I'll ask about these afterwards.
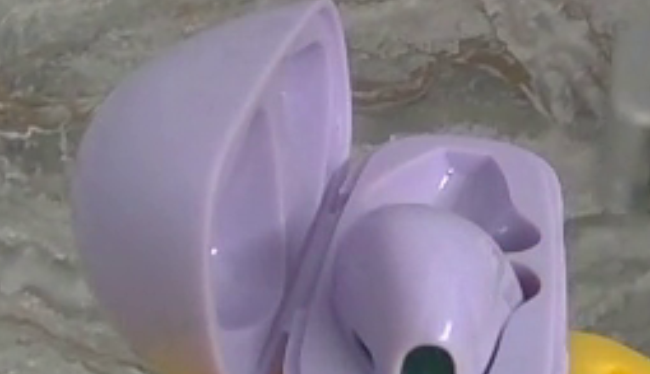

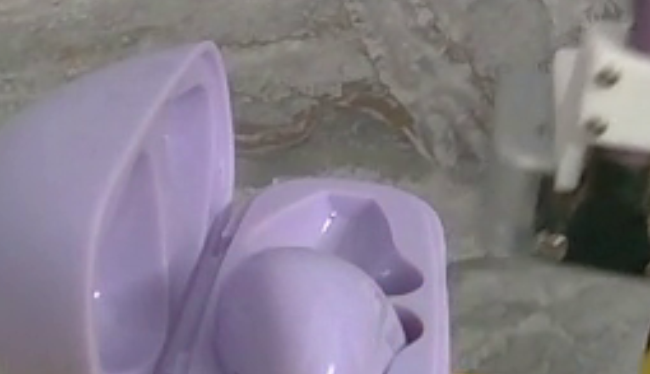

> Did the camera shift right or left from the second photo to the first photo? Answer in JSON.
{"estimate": "left"}
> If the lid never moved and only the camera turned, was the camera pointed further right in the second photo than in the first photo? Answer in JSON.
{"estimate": "yes"}
